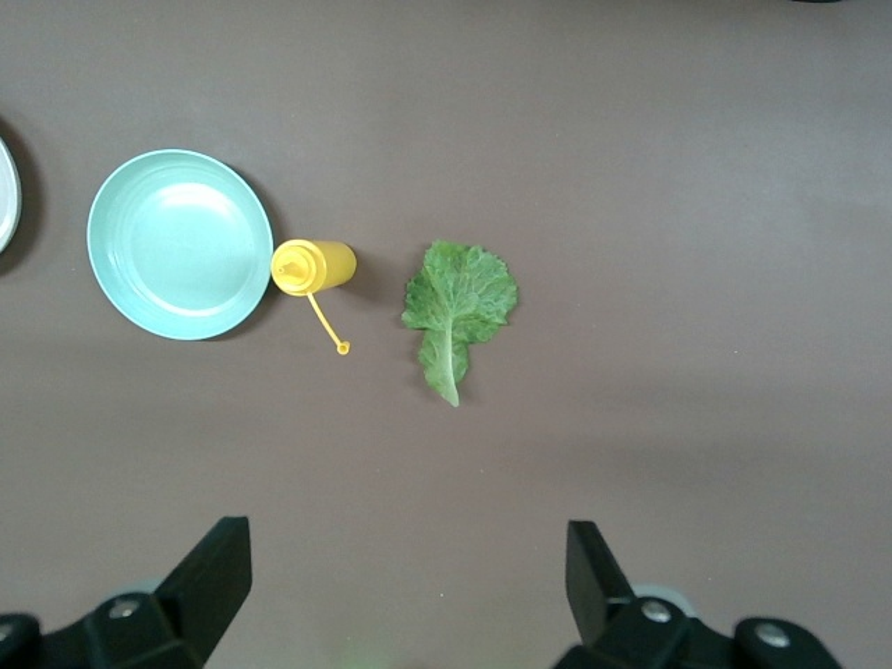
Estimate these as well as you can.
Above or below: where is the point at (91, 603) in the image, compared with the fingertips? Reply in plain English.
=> In the image, the point at (91, 603) is below the fingertips.
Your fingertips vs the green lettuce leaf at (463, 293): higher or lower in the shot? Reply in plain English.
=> The fingertips are lower in the shot.
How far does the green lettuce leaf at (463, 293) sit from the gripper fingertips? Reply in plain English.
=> Measured from the fingertips, the green lettuce leaf at (463, 293) is 42.7 centimetres away.
